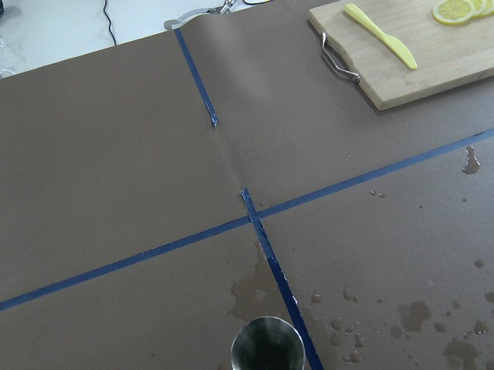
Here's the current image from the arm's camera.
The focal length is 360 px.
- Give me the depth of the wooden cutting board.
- 50.7 cm
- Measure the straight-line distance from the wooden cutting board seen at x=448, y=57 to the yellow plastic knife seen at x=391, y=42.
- 8.1 cm
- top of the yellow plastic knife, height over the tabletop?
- 2.4 cm
